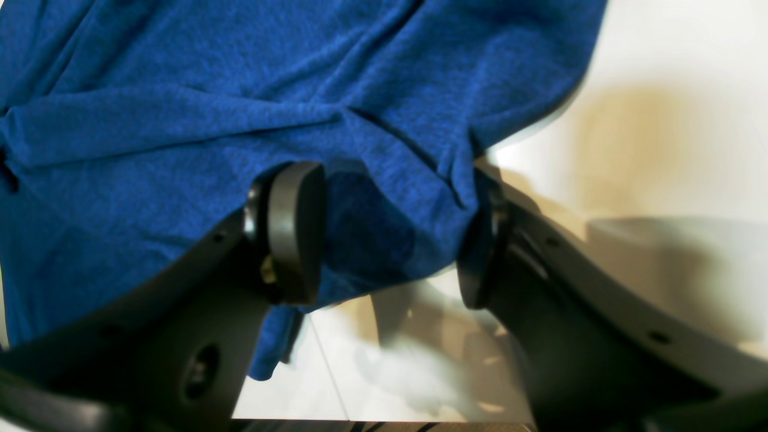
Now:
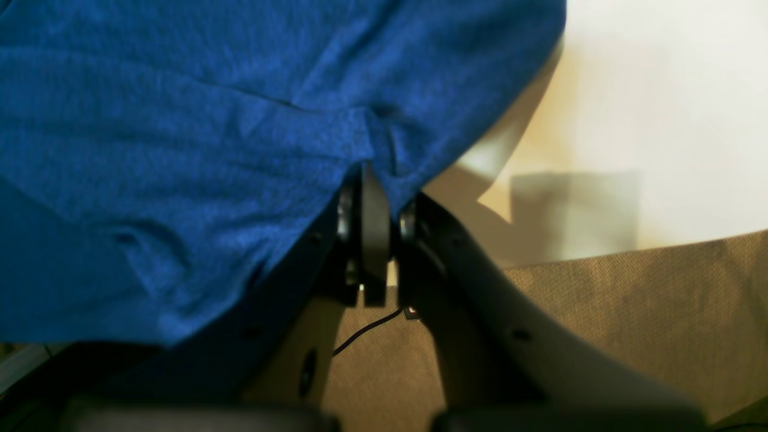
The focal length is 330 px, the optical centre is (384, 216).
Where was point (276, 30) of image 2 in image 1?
[323, 132]
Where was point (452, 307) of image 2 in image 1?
on the gripper
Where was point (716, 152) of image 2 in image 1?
out of view
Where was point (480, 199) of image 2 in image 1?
hidden
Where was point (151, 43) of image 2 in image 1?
[210, 151]
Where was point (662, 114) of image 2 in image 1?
out of view
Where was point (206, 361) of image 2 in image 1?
on the gripper
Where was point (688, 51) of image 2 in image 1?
out of view
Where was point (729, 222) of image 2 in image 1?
out of view
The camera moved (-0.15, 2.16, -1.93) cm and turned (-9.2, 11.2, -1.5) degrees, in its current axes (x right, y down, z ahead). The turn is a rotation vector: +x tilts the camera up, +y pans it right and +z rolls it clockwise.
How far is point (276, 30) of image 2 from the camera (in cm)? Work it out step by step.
Same point in image 1: (323, 132)
Lens distortion: small
Without the rotation = (323, 132) rotated by (9.2, -11.2, 1.5) degrees = (250, 63)
Disparity in y = 63 - 30 = 33 px
Pixels from centre = 63 - 216 = -153 px
Depth = (focal length · move down - pixels from centre · move ahead) / disparity = (330 · 2.16 - (-153) · (-1.93)) / 33 = (712.8 - 295.29) / 33 = 417.51 / 33 = 12.7 cm
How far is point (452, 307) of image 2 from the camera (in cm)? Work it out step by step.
Same point in image 1: it moves with the camera, so can't triangulate
Depth by eye ≈ 7.2 cm
